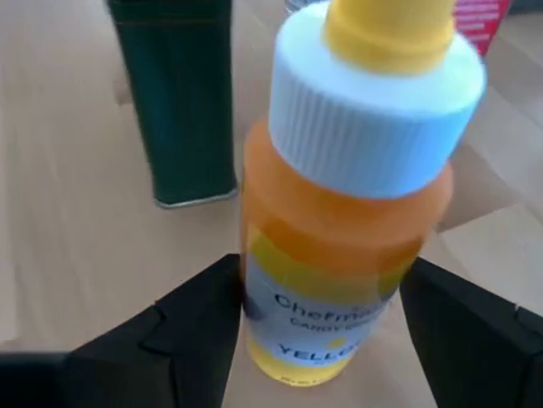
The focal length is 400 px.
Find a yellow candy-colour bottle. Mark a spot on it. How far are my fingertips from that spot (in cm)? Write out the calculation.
Where the fingertips would meet: pixel (326, 273), depth: about 10.9 cm
Yellow candy-colour bottle: pixel (379, 77), depth: about 5.2 cm
Forward = object depth - fingertip depth = 5.2 - 10.9 = -5.7 cm
Right of the fingertips: about 0.1 cm
Down from the fingertips: about -3.5 cm
Straight-line distance = sqrt(forward^2 + right^2 + down^2) = sqrt((-5.7)^2 + 0.1^2 + (-3.5)^2) = 6.7 cm
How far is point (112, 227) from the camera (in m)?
0.139
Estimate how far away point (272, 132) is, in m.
0.063
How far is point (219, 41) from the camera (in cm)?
10.5
